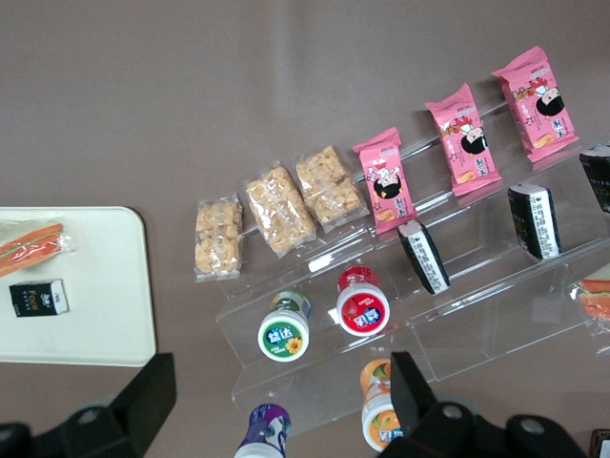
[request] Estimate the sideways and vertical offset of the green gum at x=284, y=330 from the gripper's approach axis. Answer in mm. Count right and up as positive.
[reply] -18, -85
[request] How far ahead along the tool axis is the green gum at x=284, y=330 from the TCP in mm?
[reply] 230
